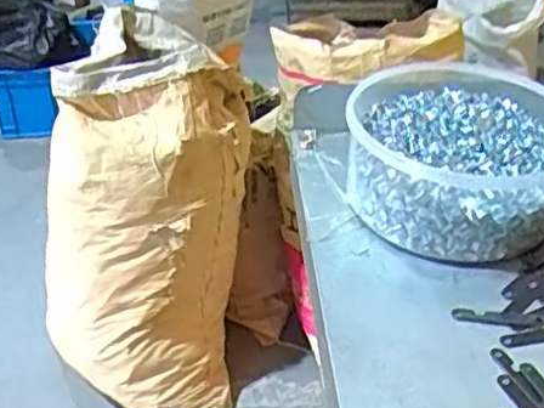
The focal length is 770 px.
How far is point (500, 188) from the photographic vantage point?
0.467m

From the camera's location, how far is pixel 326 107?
605mm

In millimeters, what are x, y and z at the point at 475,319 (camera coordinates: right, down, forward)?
(116, 66, 440)

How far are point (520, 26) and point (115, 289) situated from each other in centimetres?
141.7

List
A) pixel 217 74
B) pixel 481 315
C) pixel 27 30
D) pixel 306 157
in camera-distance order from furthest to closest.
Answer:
pixel 27 30 → pixel 217 74 → pixel 306 157 → pixel 481 315

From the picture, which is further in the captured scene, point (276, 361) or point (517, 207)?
point (276, 361)

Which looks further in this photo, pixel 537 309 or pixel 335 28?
pixel 335 28

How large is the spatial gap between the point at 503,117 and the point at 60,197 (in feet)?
2.816

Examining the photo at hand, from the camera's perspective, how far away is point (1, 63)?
7.234ft

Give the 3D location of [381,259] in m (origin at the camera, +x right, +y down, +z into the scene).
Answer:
(0.070, 0.035, 0.489)

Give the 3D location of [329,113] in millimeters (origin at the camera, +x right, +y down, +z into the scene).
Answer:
(45, -71, 608)

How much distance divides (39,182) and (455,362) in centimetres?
178.8

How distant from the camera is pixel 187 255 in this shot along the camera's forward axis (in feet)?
4.148

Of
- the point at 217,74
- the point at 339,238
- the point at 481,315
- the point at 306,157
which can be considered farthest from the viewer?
the point at 217,74

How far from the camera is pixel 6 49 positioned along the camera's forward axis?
2165 millimetres

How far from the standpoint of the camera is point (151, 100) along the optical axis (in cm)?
119.9

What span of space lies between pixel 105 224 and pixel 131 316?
17.2cm

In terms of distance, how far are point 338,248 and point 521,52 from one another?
1.882m

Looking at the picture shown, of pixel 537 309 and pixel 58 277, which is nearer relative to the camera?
pixel 537 309

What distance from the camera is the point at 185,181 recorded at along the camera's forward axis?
1.215 m

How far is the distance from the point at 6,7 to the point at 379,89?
181.3 centimetres

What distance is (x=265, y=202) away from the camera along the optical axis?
161.9 cm

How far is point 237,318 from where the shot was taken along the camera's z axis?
156.4 cm
